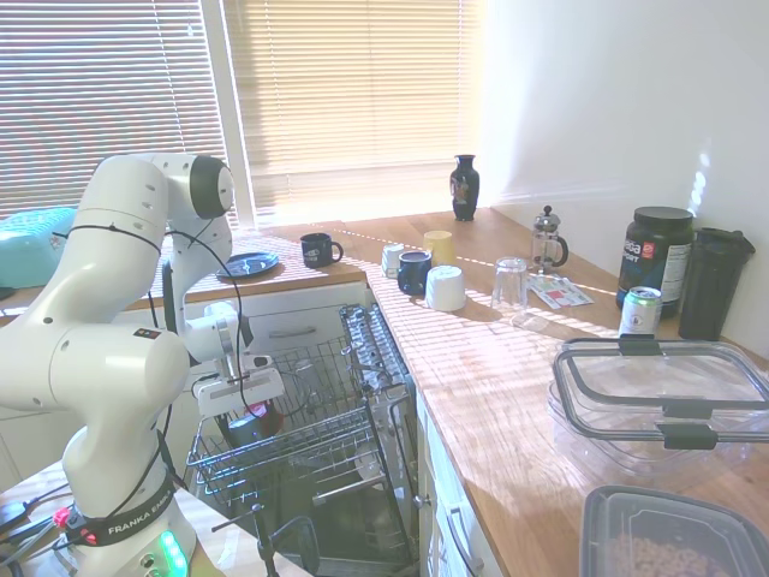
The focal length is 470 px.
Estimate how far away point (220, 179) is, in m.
0.739
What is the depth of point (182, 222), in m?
0.844
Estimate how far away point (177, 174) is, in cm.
72.5
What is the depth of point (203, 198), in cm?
73.2
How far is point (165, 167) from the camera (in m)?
0.727
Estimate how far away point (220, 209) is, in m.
0.756
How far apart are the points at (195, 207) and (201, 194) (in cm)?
2.6
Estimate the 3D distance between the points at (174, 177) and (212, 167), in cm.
5.7
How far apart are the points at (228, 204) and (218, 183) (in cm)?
4.4
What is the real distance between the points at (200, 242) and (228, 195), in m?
0.156
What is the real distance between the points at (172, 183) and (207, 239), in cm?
16.4
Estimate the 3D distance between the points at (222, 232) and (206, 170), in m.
0.181
